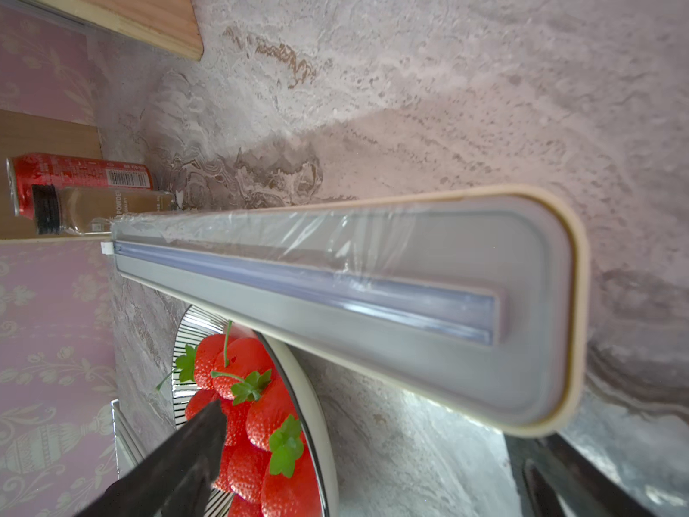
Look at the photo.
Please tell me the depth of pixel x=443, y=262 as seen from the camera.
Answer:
Roughly 0.070 meters
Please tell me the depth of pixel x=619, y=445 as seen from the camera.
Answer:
Roughly 0.096 meters
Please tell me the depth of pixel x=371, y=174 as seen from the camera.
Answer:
Roughly 0.156 meters
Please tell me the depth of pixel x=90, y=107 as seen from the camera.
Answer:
Roughly 0.599 meters
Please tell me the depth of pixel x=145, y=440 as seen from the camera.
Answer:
Roughly 0.521 meters
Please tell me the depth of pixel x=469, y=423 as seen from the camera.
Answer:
Roughly 0.132 meters
